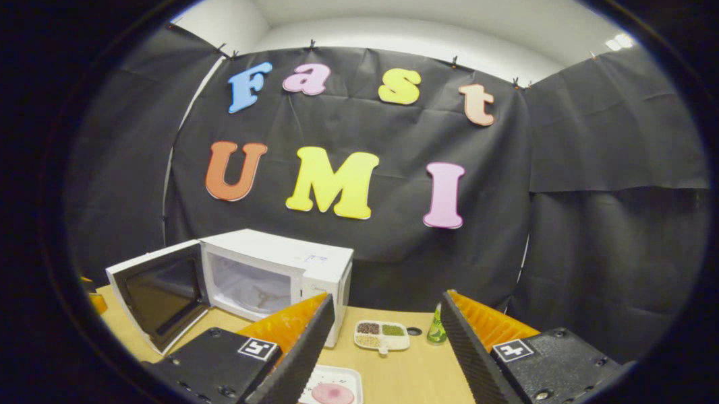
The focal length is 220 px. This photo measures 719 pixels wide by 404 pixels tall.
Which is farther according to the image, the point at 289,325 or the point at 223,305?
the point at 223,305

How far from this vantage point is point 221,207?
0.80 m

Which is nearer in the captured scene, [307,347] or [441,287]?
[307,347]

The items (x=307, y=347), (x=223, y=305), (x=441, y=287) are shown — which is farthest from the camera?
(x=441, y=287)

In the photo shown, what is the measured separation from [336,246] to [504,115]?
1.06 m

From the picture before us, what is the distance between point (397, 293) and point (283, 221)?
22.42 inches

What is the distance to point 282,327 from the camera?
9.1cm

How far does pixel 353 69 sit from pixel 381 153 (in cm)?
52.1

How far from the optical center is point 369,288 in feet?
2.63

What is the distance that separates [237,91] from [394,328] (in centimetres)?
130.7

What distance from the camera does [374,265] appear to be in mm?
810

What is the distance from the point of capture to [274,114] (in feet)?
2.73

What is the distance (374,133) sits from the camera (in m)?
0.84

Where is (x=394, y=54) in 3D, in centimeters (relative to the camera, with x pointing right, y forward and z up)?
(15.1, 86.8, 87.7)

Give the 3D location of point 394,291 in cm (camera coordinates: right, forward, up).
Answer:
(13.7, 79.9, -41.0)

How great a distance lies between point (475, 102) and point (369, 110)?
0.53 metres

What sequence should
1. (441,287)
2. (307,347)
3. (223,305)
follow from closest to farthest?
(307,347) < (223,305) < (441,287)

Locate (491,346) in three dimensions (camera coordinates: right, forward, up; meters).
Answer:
(0.057, 0.062, -0.074)

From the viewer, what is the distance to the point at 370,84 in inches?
33.80

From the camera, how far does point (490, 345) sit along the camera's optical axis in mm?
63

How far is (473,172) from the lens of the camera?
80.1 cm

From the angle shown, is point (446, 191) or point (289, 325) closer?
point (289, 325)

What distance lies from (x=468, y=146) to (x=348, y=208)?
1.954 feet
